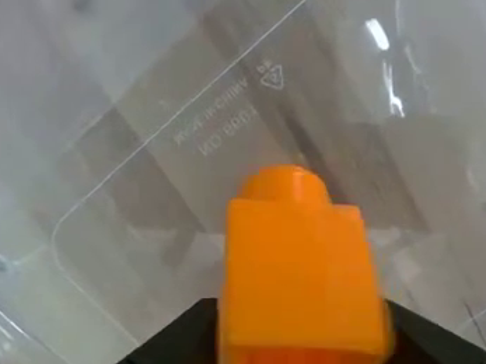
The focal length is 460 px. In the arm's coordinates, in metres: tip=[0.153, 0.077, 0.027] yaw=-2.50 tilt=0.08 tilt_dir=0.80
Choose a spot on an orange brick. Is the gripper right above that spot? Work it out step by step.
Orange brick: pixel (301, 325)
Going straight down, the gripper lands at: (301, 322)
Offset right in the image ≈ 0.000 m
Offset up in the image ≈ 0.013 m
Image right, in the arm's axes = (cos(yaw), sin(yaw)) = (cos(-2.50), sin(-2.50)) = (-0.801, -0.598)
Image up, in the arm's axes = (-sin(yaw), cos(yaw)) = (0.598, -0.801)
Move = offset right × image right + offset up × image up = 0.000 × (-0.801, -0.598) + 0.013 × (0.598, -0.801) = (0.008, -0.010) m
Target = tip + move = (0.153, 0.077) + (0.008, -0.010) = (0.161, 0.067) m
Length of the move = √(0.008² + (-0.010)²) = 0.013 m
Lined up (within 0.02 m)? 0.013 < 0.02, so yes
